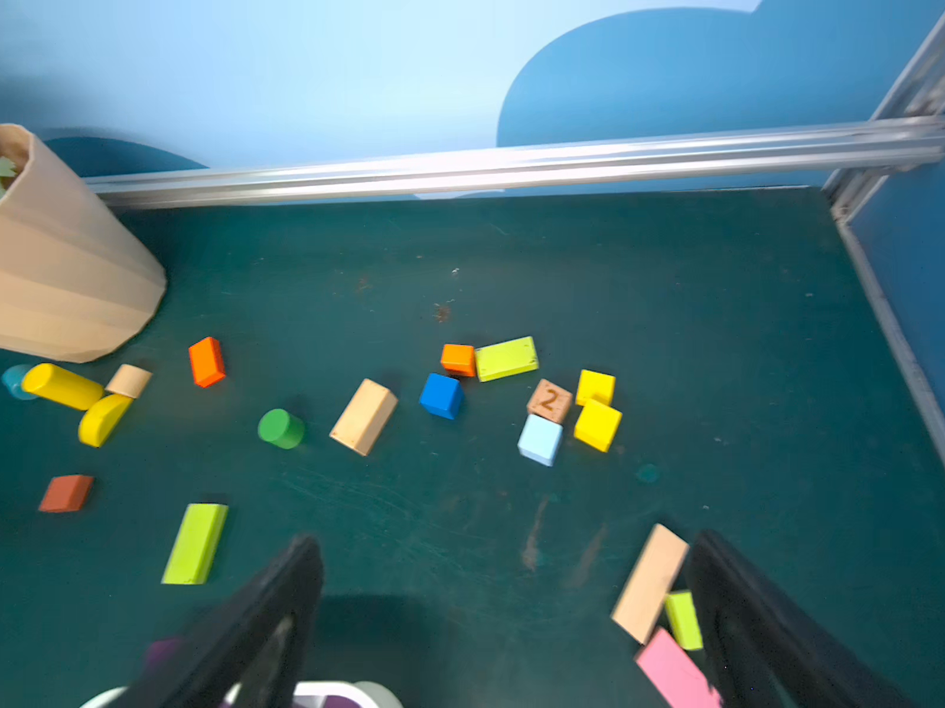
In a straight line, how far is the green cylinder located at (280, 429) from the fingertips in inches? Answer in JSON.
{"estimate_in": 14.1}
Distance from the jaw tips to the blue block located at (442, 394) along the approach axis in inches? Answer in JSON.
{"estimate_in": 10.1}
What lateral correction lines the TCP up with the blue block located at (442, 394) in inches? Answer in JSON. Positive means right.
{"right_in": -2.1}
